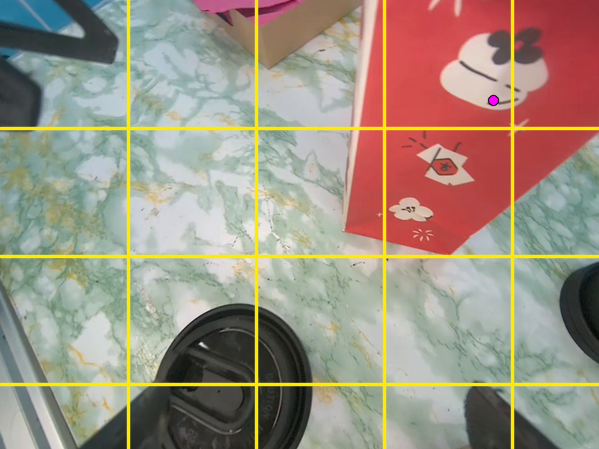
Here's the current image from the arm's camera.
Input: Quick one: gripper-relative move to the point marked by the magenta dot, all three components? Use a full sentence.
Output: To land the fingertips on the point marked by the magenta dot, translate the gripper 3.3 inches right, 2.8 inches up and 3.4 inches forward.
